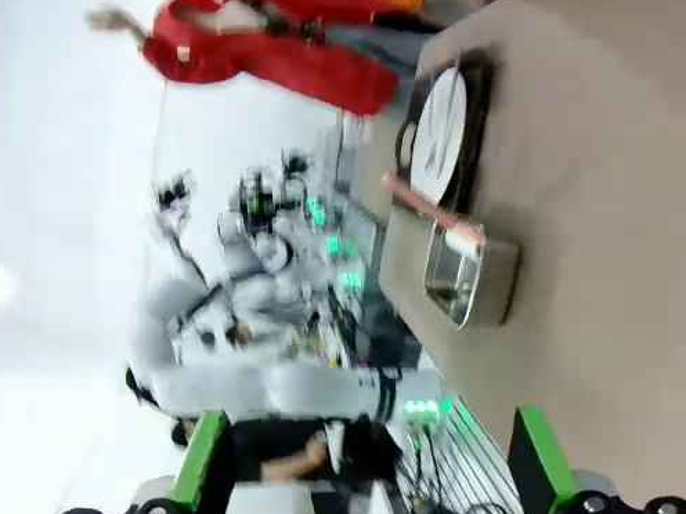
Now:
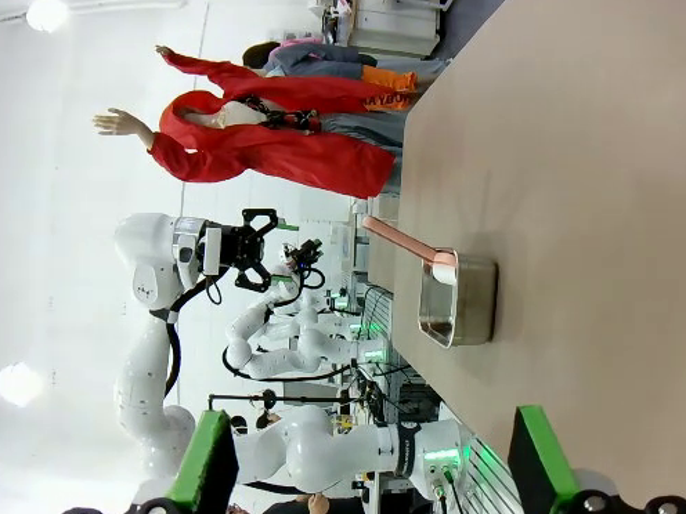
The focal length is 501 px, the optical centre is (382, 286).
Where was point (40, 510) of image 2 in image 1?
[4, 414]
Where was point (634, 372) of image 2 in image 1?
[670, 419]
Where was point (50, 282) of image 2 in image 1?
[24, 180]
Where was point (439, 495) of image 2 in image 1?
[414, 447]
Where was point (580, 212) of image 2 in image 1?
[635, 227]
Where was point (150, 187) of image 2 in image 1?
[133, 85]
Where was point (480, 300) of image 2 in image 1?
[499, 283]
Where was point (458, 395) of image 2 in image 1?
[455, 367]
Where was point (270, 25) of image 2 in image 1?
out of view
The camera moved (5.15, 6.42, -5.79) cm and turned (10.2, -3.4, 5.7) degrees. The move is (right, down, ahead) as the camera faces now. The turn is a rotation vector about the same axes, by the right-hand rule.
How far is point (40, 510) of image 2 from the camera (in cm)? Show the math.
In image 1: (4, 414)
Lens distortion: too large to triangulate
Depth ≈ 365.7 cm
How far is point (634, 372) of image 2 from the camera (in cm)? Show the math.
In image 1: (670, 419)
Lens distortion: too large to triangulate
Depth ≈ 34.0 cm
